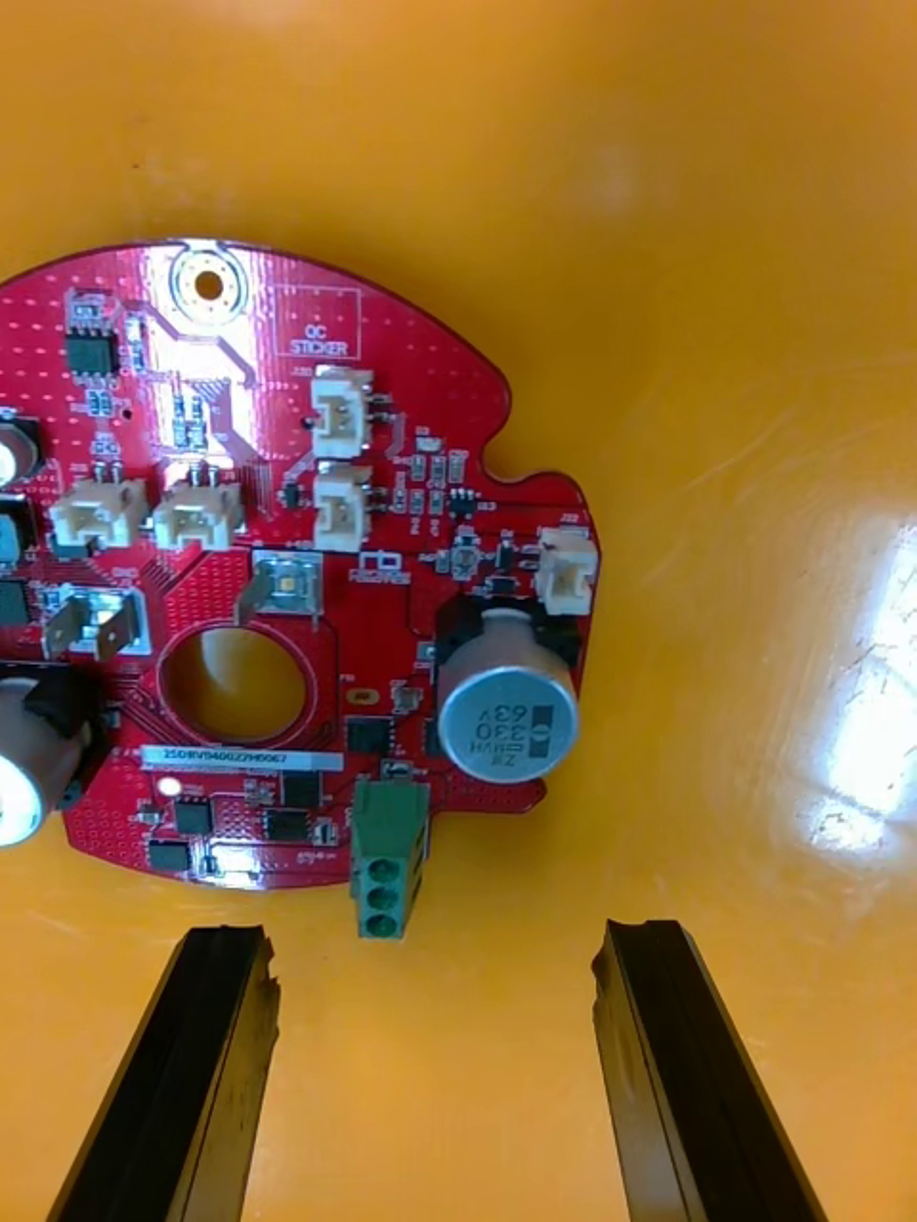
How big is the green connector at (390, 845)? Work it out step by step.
Actual size ≈ 2.0 cm
Opposite edges: (390, 781), (390, 938)
Size in pixels = 938 - 781 = 157 px
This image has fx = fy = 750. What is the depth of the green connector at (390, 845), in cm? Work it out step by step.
Depth = focal length * actual size / size in pixels = 750 * 2.0 / 157 = 9.6 cm
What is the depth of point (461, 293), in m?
0.093
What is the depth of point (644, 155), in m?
0.089
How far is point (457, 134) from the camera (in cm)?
8.8
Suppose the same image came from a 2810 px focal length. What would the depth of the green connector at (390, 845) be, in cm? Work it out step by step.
Depth = focal length * actual size / size in pixels = 2810 * 2.0 / 157 = 35.8 cm
